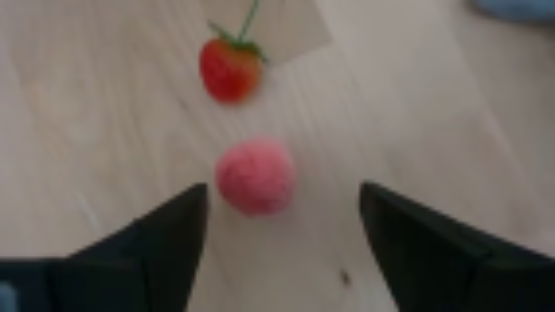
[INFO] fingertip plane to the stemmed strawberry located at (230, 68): 0.023 m.
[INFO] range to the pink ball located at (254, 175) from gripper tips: 0.014 m.
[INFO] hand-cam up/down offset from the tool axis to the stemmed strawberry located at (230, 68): 0.041 m up.
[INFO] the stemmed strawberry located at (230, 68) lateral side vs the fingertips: Left.
